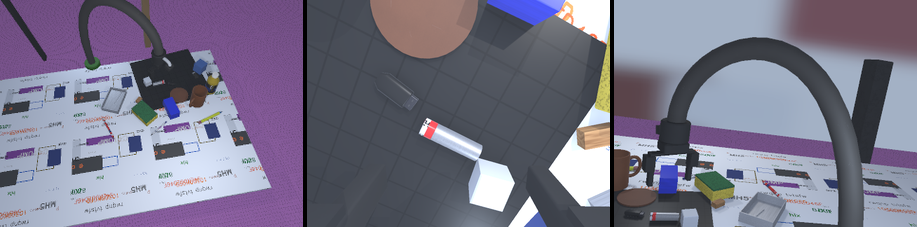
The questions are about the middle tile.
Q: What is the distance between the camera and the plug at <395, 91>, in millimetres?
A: approximately 180 mm
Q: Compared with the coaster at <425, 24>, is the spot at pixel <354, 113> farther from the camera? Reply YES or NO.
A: YES
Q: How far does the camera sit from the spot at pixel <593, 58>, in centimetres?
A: approximately 18.0 cm
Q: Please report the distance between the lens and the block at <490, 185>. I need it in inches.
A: approximately 7.0 in
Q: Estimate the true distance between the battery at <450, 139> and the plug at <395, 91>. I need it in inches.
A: approximately 2.8 in
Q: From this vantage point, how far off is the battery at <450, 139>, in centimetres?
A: approximately 18.4 cm
